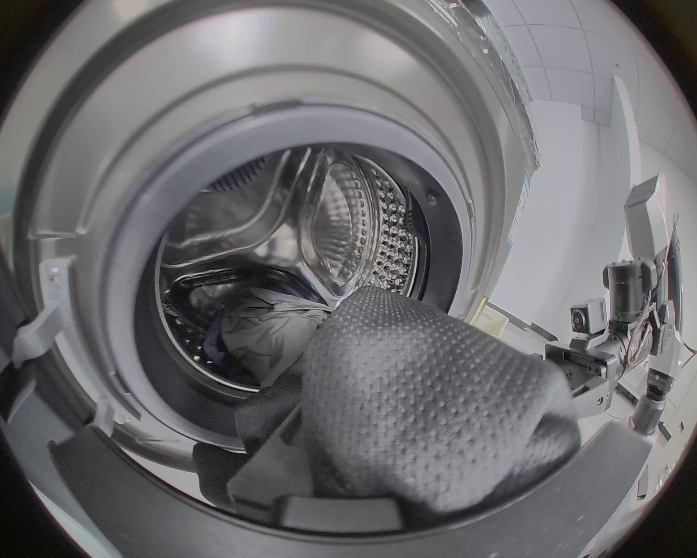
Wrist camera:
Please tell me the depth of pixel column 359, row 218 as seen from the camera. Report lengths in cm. Looks like 46.2 cm.
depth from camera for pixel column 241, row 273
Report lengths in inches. Roughly 13.2 in.
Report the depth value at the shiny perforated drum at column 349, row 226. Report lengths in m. 0.460 m from the camera.
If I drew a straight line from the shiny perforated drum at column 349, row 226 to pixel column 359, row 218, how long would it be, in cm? Around 3.4 cm.
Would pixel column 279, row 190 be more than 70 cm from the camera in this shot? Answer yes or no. No.
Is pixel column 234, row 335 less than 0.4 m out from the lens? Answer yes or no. Yes.
